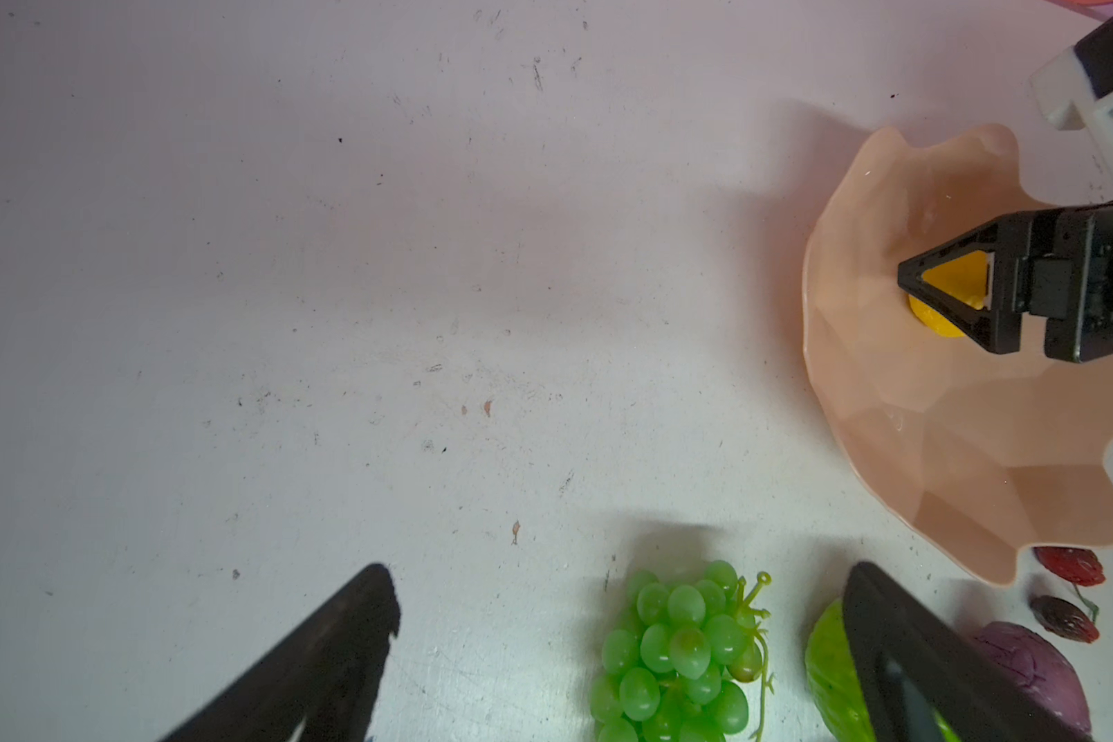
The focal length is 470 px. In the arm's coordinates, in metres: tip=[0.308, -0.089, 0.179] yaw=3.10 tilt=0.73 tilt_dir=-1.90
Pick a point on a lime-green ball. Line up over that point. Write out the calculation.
Lime-green ball: pixel (831, 675)
Spot straight below the gripper: (533, 503)
Offset right in the image ≈ 0.154 m
Offset up in the image ≈ -0.081 m
Image right, in the arm's axes = (cos(yaw), sin(yaw)) = (cos(3.10), sin(3.10)) = (-0.999, 0.042)
Image up, in the arm's axes = (-sin(yaw), cos(yaw)) = (-0.042, -0.999)
Move = offset right × image right + offset up × image up = 0.154 × (-0.999, 0.042) + (-0.081) × (-0.042, -0.999) = (-0.150, 0.087) m
New position = tip + move = (0.308, -0.089) + (-0.150, 0.087) = (0.158, -0.002) m
Length of the move = √((-0.150)² + 0.087²) = 0.173 m
Lined up to begin with (within 0.02 m)? 0.173 ≥ 0.02, so no
